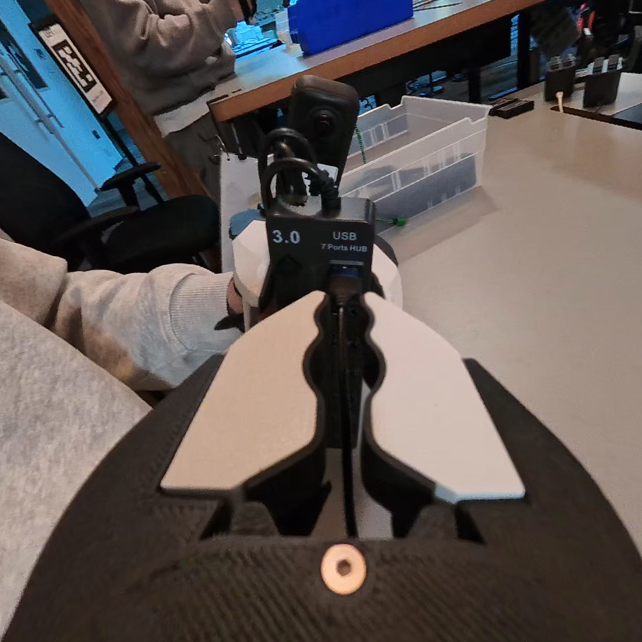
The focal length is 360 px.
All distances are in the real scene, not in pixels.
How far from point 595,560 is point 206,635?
56 millimetres

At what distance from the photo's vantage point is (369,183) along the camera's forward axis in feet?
1.451

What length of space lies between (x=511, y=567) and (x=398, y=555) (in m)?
0.016

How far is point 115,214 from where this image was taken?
103.8 centimetres

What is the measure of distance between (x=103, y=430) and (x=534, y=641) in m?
0.302

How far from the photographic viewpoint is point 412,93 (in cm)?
306.3

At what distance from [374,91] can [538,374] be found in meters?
0.713

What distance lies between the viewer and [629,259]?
32.1 cm

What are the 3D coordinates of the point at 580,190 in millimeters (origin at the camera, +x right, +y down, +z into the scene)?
(322, -161, 424)

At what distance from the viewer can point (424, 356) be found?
0.095 meters

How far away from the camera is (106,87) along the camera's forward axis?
1568 millimetres

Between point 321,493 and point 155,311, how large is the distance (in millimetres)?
218

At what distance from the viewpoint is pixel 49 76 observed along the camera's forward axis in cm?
488.1

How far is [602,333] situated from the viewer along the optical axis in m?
0.277

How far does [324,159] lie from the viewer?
0.852ft

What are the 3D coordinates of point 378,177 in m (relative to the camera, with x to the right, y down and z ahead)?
(0.073, -0.176, 0.441)

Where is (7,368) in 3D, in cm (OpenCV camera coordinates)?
(-20.7, 3.1, 26.0)
